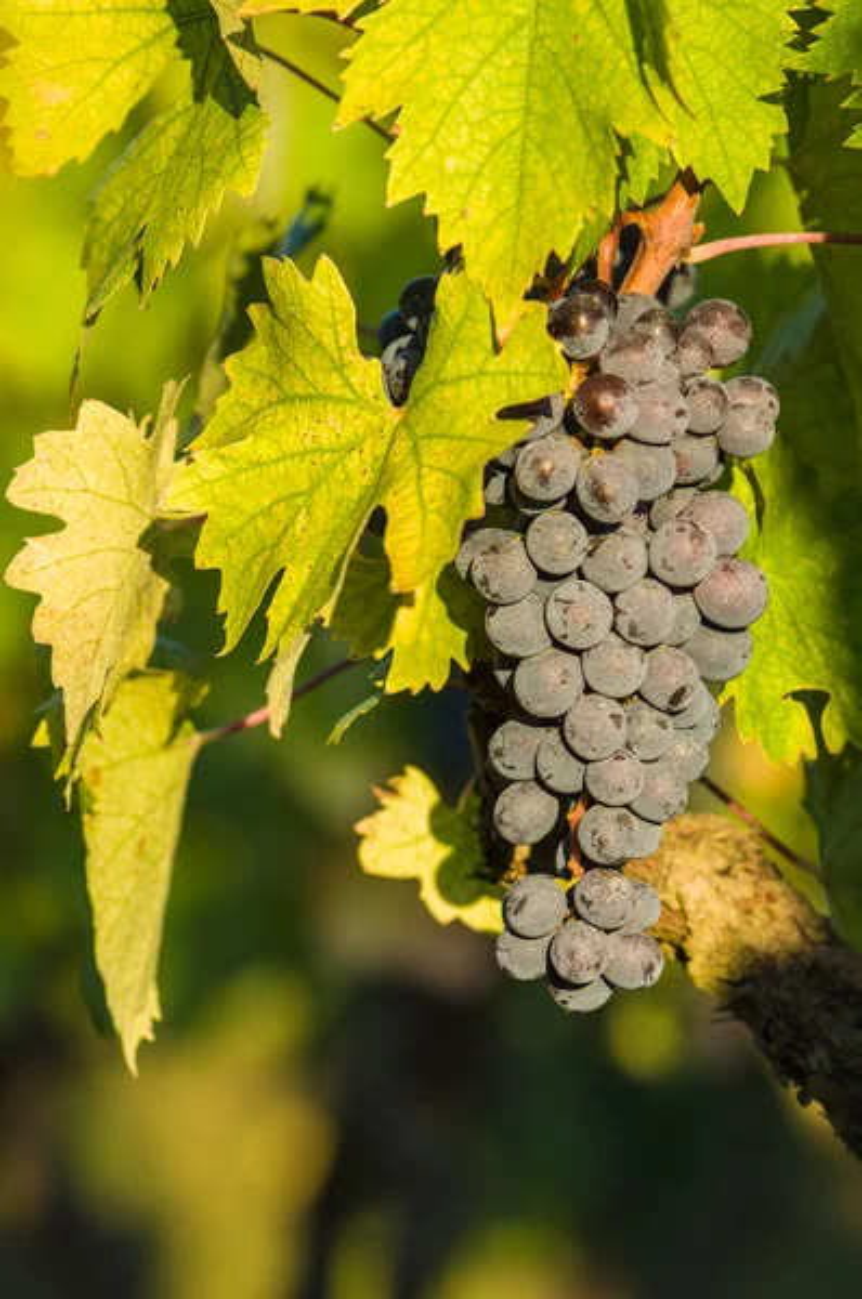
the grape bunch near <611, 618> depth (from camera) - 54.9 centimetres.
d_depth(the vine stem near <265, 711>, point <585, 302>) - 12.0 centimetres.
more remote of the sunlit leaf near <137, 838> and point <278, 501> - The sunlit leaf near <137, 838>.
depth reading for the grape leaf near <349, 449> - 55.4 centimetres.
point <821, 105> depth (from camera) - 60.7 centimetres.
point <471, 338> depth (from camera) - 52.9 centimetres.
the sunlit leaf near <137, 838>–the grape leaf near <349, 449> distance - 16.6 centimetres.
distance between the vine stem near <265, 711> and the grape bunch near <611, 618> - 14.5 centimetres.
